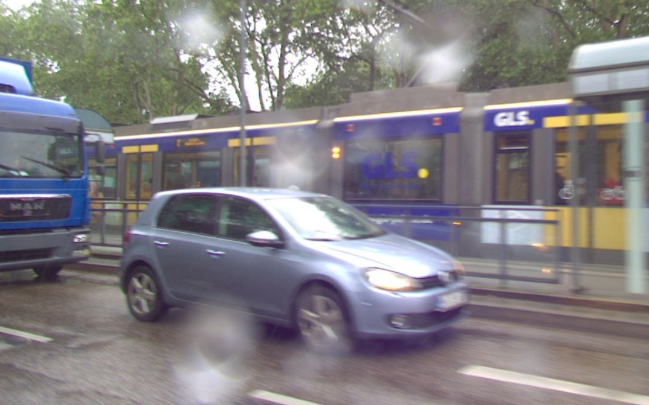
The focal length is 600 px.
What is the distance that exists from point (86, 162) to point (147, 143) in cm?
583

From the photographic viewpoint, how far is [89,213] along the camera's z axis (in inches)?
418

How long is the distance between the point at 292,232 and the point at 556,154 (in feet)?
16.3

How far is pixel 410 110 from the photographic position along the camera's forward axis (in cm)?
1155

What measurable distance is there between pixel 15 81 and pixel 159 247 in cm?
604

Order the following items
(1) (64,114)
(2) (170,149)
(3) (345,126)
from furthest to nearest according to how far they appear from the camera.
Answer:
1. (2) (170,149)
2. (3) (345,126)
3. (1) (64,114)

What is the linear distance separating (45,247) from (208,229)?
487cm

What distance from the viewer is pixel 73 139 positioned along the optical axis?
10.5 metres

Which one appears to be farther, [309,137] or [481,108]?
[309,137]

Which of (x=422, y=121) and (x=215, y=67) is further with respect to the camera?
(x=215, y=67)

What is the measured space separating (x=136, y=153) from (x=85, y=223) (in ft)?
21.7

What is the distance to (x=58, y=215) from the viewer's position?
33.1 feet

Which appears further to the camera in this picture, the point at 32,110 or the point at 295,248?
the point at 32,110

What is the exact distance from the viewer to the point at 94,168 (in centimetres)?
1077

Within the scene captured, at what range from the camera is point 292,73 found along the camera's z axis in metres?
43.4

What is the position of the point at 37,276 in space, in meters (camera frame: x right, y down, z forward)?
(-4.92, 1.23, 11.18)

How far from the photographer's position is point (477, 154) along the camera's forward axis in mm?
10505

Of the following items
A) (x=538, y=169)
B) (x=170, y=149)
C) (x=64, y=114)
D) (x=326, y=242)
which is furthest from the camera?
(x=170, y=149)

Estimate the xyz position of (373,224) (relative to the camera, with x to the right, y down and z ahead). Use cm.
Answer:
(56, 23, 676)

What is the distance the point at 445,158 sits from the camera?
10820mm

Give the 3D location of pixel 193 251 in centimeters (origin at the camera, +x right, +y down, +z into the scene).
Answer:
(-133, 49, 645)

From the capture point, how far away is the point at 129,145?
55.7 feet

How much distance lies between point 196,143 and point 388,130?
5695 mm
